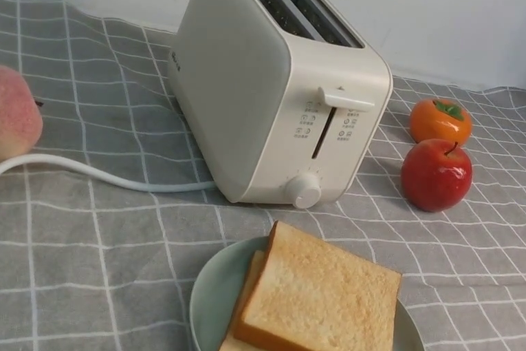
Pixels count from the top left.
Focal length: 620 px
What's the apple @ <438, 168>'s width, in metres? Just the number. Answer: 0.075
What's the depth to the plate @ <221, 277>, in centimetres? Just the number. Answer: 44.0
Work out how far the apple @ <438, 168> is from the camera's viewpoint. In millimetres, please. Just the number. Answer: 635
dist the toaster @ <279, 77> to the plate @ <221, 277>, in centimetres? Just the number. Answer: 15.1
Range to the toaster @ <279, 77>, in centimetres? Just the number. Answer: 46.8
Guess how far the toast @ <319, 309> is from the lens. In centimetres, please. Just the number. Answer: 42.1
